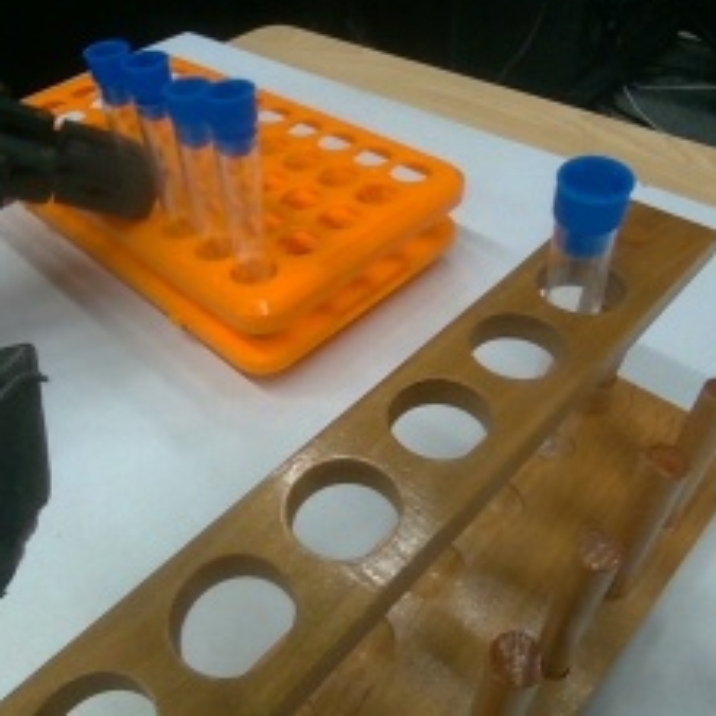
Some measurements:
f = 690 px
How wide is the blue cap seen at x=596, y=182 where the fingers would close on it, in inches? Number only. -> 0.6
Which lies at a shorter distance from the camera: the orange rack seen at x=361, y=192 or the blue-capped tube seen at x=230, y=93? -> blue-capped tube
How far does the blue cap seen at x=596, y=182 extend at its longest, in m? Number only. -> 0.021
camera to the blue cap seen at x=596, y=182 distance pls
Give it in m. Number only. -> 0.155
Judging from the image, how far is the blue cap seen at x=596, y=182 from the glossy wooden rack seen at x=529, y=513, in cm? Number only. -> 10.5
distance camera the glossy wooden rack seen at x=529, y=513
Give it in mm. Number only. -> 211
